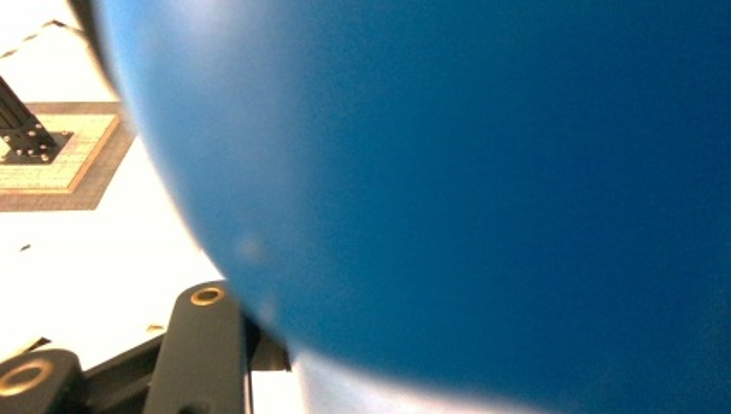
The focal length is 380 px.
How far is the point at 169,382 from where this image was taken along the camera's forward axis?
56 mm

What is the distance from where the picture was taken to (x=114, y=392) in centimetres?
6.3

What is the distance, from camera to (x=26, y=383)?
5.6 centimetres

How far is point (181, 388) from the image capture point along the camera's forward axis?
0.056 metres

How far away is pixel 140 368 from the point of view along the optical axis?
0.067 m

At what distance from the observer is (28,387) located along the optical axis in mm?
56
